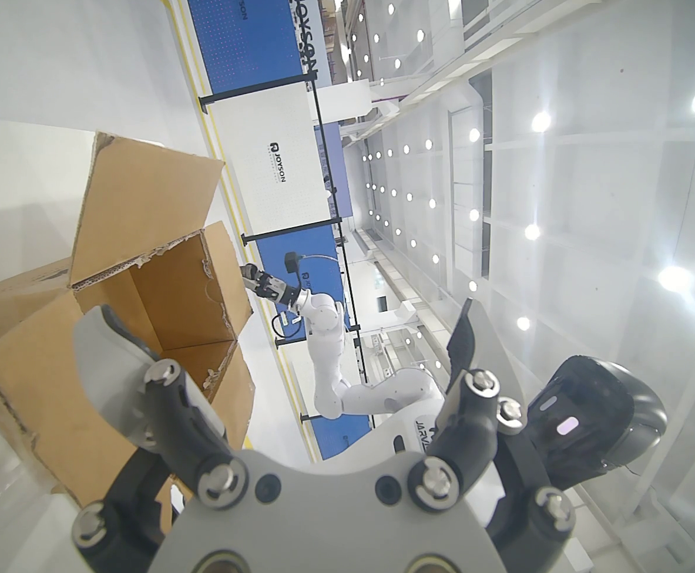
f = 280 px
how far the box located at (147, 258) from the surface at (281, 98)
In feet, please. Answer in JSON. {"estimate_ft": 9.4}
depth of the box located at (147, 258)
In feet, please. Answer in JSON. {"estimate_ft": 1.0}
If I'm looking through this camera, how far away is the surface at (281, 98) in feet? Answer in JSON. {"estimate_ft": 8.4}
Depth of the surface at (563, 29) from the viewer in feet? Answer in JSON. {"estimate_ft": 13.5}
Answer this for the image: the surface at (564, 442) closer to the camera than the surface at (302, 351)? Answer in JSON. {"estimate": true}
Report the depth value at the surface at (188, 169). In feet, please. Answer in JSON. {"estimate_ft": 1.0}
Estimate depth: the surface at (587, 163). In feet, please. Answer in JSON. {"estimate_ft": 14.3}
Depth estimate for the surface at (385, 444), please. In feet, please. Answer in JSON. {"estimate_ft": 1.8}
